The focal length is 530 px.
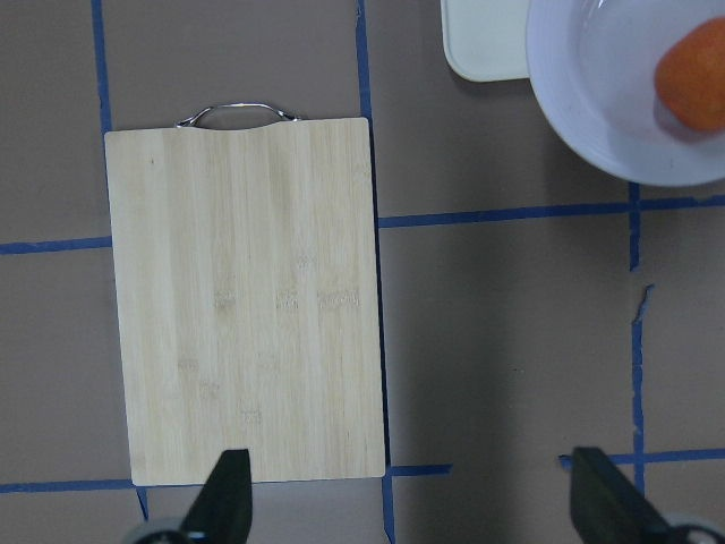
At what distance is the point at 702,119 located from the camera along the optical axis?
0.355 m

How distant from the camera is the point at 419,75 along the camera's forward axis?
1.554 feet

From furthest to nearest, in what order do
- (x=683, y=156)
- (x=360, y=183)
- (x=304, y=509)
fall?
1. (x=304, y=509)
2. (x=360, y=183)
3. (x=683, y=156)

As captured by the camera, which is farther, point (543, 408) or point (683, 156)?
point (543, 408)

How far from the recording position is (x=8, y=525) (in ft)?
1.695

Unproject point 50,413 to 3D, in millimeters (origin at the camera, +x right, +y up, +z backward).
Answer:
(-305, -134, -507)

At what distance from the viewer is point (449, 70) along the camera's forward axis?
1.550 ft

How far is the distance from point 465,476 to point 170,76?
46.3cm

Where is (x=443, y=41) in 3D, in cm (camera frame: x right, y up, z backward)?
(6.9, 20.6, -46.4)

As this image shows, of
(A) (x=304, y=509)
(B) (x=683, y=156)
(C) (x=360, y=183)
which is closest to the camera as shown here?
(B) (x=683, y=156)

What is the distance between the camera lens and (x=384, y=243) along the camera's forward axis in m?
0.487

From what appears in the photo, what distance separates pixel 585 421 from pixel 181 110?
0.471m

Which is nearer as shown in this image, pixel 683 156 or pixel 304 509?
pixel 683 156

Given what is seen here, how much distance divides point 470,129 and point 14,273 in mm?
448

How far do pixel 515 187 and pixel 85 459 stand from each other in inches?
19.11

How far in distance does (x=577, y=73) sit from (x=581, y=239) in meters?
0.159

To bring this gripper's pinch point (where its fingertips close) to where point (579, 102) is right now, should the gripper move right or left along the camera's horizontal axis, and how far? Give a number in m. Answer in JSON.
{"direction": "right", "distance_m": 0.140}

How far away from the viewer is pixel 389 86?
1.558ft

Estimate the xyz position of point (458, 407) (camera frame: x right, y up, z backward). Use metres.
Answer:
(0.088, -0.126, -0.496)

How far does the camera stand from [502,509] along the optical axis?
19.81 inches

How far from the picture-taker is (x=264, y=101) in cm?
47.8

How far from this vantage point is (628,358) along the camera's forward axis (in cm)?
48.4

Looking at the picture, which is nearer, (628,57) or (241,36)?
(628,57)

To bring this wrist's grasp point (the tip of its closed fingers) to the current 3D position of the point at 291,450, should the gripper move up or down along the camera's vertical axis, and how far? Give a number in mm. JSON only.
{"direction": "down", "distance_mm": 109}

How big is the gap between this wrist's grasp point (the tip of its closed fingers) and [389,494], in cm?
37.8

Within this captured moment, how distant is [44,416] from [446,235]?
0.423 m

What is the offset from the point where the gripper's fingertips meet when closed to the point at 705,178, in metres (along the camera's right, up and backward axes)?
(0.223, 0.124, -0.203)
